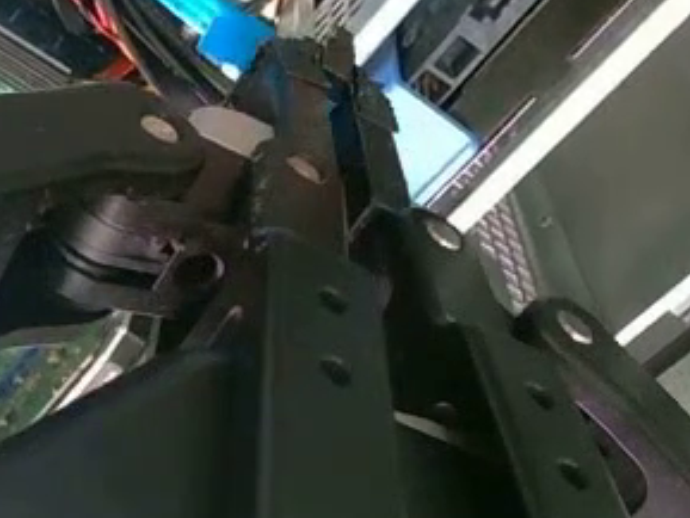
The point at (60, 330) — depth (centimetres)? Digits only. 10.6
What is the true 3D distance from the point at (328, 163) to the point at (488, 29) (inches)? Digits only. 2.7
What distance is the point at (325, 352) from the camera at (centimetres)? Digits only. 8.4
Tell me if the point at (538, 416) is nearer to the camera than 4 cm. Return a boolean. False
